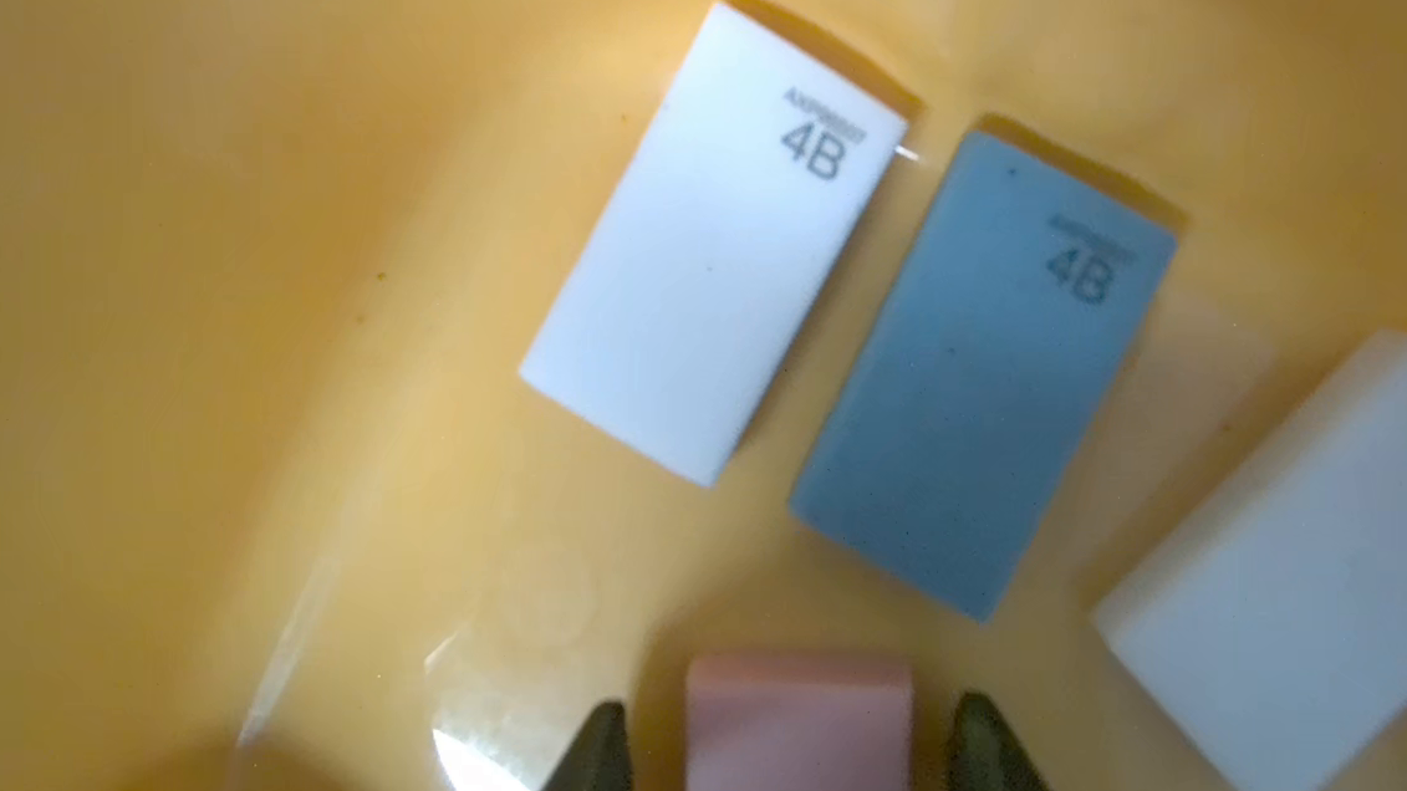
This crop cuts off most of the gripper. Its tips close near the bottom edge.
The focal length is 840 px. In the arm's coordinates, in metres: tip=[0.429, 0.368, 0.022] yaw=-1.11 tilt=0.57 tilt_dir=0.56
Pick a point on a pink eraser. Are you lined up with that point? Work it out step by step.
Pink eraser: pixel (799, 724)
Going straight down, the gripper lands at: (794, 759)
Gap right in the image ≈ 0.000 m
Gap up in the image ≈ 0.005 m
Image right, in the arm's axes = (cos(yaw), sin(yaw)) = (cos(-1.11), sin(-1.11)) = (0.445, -0.896)
Image up, in the arm's axes = (-sin(yaw), cos(yaw)) = (0.896, 0.445)
Move = gap right × image right + gap up × image up = 0.000 × (0.445, -0.896) + 0.005 × (0.896, 0.445) = (0.004, 0.002) m
Goal = tip + move = (0.429, 0.368) + (0.004, 0.002) = (0.433, 0.370) m
Distance to move = √(0.004² + 0.002²) = 0.004 m
Lined up (within 0.02 m)? 0.004 < 0.02, so yes
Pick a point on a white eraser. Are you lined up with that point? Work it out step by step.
White eraser: pixel (1387, 522)
Going straight down, the gripper lands at: (794, 759)
Gap right in the image ≈ 0.060 m
Gap up in the image ≈ 0.027 m
Image right, in the arm's axes = (cos(yaw), sin(yaw)) = (cos(-1.11), sin(-1.11)) = (0.445, -0.896)
Image up, in the arm's axes = (-sin(yaw), cos(yaw)) = (0.896, 0.445)
Move = gap right × image right + gap up × image up = 0.060 × (0.445, -0.896) + 0.027 × (0.896, 0.445) = (0.051, -0.042) m
Goal = tip + move = (0.429, 0.368) + (0.051, -0.042) = (0.480, 0.326) m
Distance to move = √(0.051² + (-0.042)²) = 0.066 m
Lined up (within 0.02 m)? 0.066 ≥ 0.02, so no
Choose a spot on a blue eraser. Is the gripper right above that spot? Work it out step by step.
Blue eraser: pixel (1007, 325)
Going straight down, the gripper lands at: (794, 759)
Gap right in the image ≈ 0.024 m
Gap up in the image ≈ 0.045 m
Image right, in the arm's axes = (cos(yaw), sin(yaw)) = (cos(-1.11), sin(-1.11)) = (0.445, -0.896)
Image up, in the arm's axes = (-sin(yaw), cos(yaw)) = (0.896, 0.445)
Move = gap right × image right + gap up × image up = 0.024 × (0.445, -0.896) + 0.045 × (0.896, 0.445) = (0.051, -0.001) m
Goal = tip + move = (0.429, 0.368) + (0.051, -0.001) = (0.480, 0.367) m
Distance to move = √(0.051² + (-0.001)²) = 0.051 m
Lined up (within 0.02 m)? 0.051 ≥ 0.02, so no
